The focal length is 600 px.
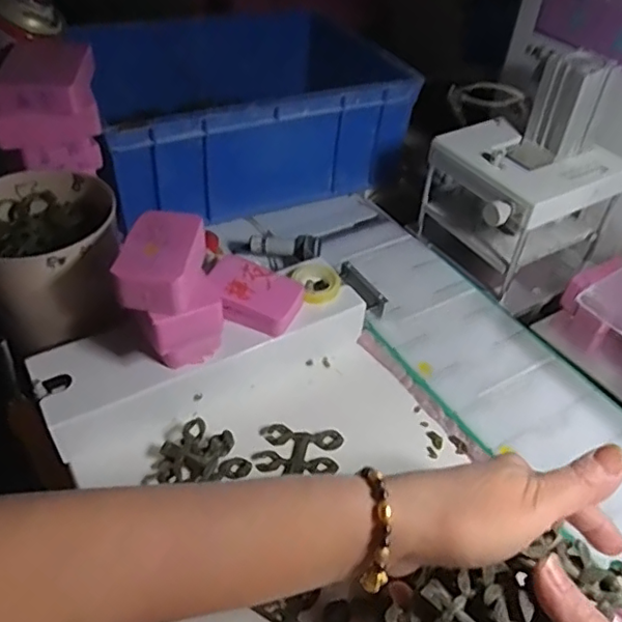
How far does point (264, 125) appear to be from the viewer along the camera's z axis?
0.572m

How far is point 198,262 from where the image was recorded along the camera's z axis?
406 mm

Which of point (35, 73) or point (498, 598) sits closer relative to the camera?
point (498, 598)

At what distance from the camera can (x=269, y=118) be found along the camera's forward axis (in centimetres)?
57.0

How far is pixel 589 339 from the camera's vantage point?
549mm

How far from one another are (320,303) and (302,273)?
33 mm

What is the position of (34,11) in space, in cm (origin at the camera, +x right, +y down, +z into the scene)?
(-22.2, -24.0, 48.3)

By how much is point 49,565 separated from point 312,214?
0.494m

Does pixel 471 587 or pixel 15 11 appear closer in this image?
pixel 471 587

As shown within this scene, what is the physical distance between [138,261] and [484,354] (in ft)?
0.948

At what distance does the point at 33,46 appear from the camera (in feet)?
1.594

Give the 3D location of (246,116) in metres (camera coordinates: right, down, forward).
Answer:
(-0.060, -0.179, 0.556)

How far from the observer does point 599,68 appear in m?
0.502

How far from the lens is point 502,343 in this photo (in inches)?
20.17

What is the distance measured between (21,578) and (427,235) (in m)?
0.499

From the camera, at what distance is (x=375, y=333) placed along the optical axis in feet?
1.709

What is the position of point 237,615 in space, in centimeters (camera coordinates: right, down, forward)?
(-4.3, 18.1, 35.4)

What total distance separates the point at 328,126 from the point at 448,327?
239 millimetres

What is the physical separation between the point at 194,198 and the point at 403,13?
0.679 m

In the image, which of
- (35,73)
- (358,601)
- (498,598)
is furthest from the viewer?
(35,73)

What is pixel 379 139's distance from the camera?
65.3 centimetres

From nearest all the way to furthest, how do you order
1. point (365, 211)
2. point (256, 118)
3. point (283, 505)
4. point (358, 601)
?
1. point (283, 505)
2. point (358, 601)
3. point (256, 118)
4. point (365, 211)

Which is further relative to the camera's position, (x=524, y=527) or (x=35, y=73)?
(x=35, y=73)
